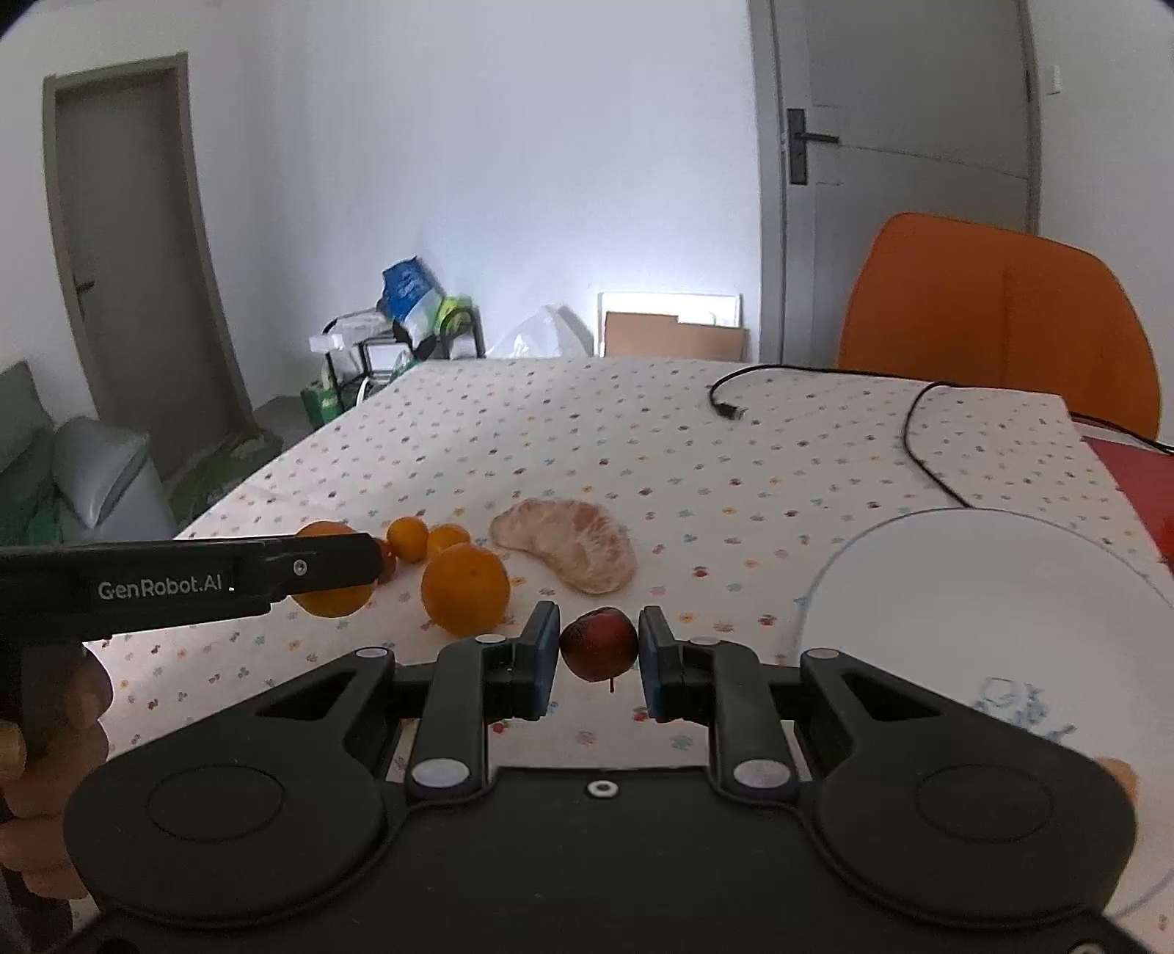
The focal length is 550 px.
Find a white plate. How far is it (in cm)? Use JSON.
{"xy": [1009, 614], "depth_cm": 20.4}
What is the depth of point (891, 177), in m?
1.25
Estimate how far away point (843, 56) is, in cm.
109.6
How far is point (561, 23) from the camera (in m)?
1.28
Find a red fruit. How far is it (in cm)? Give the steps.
Location: (596, 647)
Edges: (567, 666), (632, 626)
Apparent size = √((632 − 567)² + (666 − 626)²) = 76 px
True size ≈ 1.8 cm
Distance = focal length × true size / apparent size = 550 × 1.8 / 76 = 13.0 cm
